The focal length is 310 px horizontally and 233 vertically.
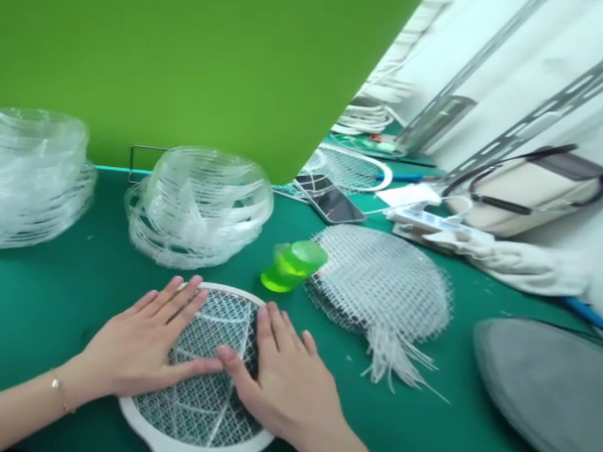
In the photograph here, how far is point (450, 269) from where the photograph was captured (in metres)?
0.652

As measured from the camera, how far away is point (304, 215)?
2.043 ft

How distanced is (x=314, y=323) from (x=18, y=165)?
18.25 inches

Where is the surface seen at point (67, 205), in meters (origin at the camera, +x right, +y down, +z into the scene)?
(-0.315, -0.042, 0.358)

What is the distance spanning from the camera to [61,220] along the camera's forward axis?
13.95 inches

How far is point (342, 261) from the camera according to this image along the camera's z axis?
511 millimetres

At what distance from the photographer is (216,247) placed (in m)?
0.404

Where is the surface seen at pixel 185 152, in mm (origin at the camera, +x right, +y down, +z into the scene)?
(-170, -155, 465)

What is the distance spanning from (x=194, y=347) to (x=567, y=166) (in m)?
0.705

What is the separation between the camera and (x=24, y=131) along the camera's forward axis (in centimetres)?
34.3

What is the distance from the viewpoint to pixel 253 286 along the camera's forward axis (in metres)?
0.445

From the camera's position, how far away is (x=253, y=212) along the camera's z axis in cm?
43.7

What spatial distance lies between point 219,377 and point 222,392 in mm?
19

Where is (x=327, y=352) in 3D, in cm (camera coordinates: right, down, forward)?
(2.9, 20.6, 42.3)

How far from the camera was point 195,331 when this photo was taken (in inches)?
13.34
